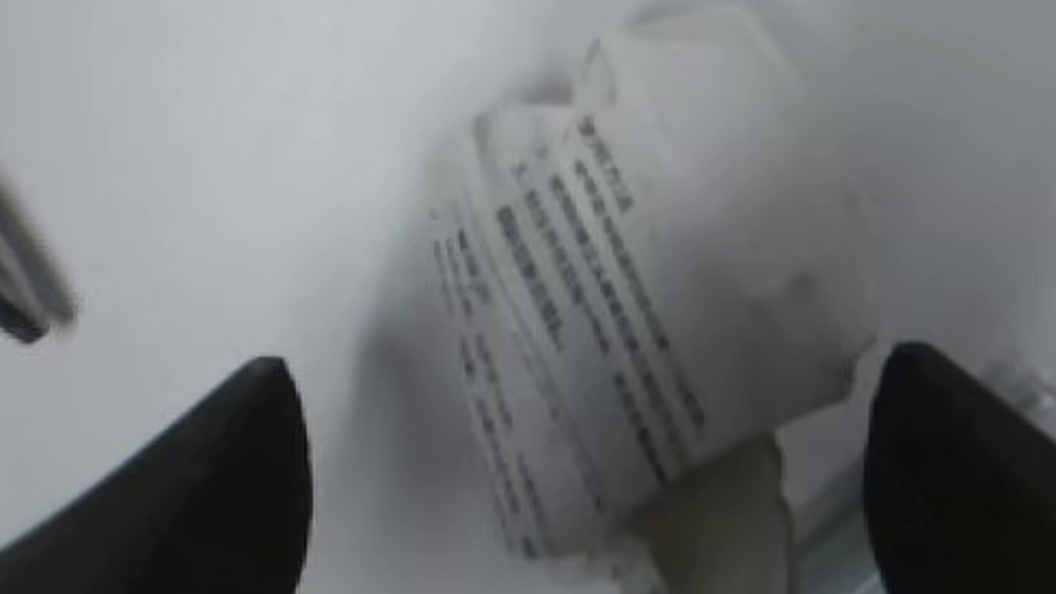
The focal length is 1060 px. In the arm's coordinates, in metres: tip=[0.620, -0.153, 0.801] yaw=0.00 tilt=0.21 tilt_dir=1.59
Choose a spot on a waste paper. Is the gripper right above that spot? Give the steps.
Waste paper: pixel (644, 320)
Going straight down, the gripper lands at: (594, 437)
Error right in the image ≈ 0.005 m
Error up in the image ≈ 0.014 m
Image right, in the arm's axes = (cos(yaw), sin(yaw)) = (cos(0.00), sin(0.00)) = (1.000, 0.000)
Image up, in the arm's axes = (-sin(yaw), cos(yaw)) = (0.000, 1.000)
Move = error right * image right + error up * image up = 0.005 * (1.000, 0.000) + 0.014 * (0.000, 1.000) = (0.005, 0.014) m
Goal = tip + move = (0.620, -0.153) + (0.005, 0.014) = (0.625, -0.139) m
Length of the move = sqrt(0.005^2 + 0.014^2) = 0.015 m
Lined up (within 0.02 m)? 0.015 < 0.02, so yes
